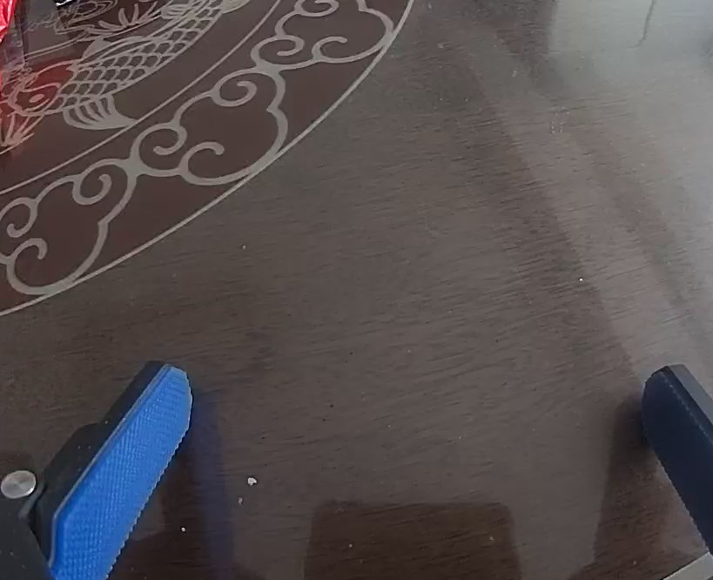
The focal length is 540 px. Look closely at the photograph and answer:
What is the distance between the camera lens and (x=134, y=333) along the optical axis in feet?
0.424

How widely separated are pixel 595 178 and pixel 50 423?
16.2 centimetres

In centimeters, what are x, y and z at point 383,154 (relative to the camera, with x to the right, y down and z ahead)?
(0.7, -3.8, 14.9)

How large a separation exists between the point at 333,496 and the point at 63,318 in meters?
0.087

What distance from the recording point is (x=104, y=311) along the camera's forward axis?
0.133m

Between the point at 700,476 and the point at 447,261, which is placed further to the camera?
the point at 447,261

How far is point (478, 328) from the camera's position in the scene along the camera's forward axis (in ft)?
0.401

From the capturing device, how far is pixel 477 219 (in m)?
0.136

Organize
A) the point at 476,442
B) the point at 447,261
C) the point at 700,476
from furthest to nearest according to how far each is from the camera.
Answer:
the point at 447,261
the point at 476,442
the point at 700,476

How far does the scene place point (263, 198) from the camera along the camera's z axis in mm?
145

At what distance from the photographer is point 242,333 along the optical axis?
127 mm

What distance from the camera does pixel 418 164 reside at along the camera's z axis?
146 millimetres

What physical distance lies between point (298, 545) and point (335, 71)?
0.465ft

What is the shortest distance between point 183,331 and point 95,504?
0.191ft

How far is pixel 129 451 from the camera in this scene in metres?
0.090

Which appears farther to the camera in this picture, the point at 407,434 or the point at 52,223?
the point at 52,223

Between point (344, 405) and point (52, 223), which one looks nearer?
point (344, 405)

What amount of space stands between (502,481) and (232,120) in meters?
0.129

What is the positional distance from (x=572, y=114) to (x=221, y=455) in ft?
0.455

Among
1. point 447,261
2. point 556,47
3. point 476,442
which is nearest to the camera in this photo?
point 476,442

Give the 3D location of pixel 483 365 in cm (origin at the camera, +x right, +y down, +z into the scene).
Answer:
(2.8, 1.7, 11.8)

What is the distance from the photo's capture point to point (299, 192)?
0.145 m

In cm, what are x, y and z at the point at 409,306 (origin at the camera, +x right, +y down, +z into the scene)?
(1.3, 0.4, 12.7)
